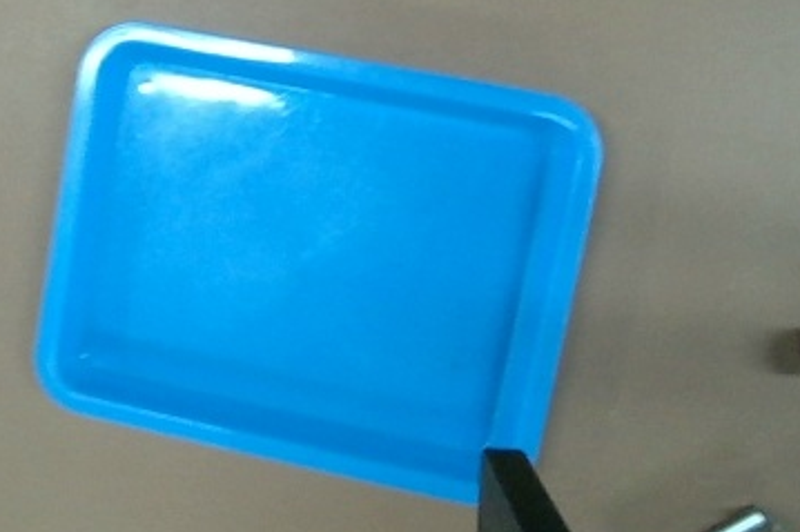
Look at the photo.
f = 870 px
Q: can u tell if the blue tray @ (313, 261) is left or right of gripper
A: right
Q: tcp to the blue tray @ (313, 261) along the approach axis, how far
[inches] Digits only.
A: 16.3
